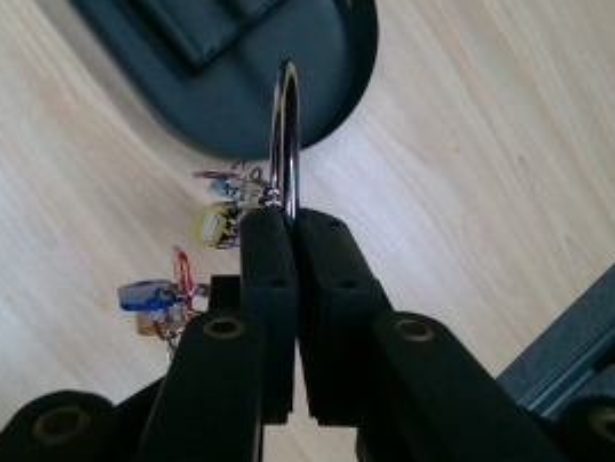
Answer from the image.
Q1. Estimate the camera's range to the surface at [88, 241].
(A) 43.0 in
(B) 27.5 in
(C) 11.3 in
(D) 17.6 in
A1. (C) 11.3 in

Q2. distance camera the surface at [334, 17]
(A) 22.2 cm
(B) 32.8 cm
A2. (B) 32.8 cm

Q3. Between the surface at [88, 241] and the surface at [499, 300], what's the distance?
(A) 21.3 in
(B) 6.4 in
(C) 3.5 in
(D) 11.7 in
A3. (D) 11.7 in

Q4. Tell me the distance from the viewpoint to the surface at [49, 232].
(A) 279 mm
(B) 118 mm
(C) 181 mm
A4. (A) 279 mm

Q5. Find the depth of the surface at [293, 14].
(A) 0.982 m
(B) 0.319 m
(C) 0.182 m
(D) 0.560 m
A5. (B) 0.319 m

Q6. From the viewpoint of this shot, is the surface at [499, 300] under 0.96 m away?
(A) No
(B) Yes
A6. (B) Yes

